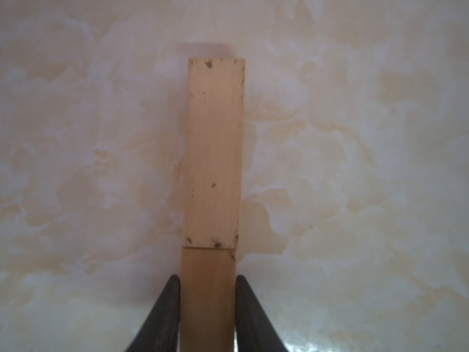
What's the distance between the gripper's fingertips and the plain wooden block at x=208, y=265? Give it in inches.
0.8 in
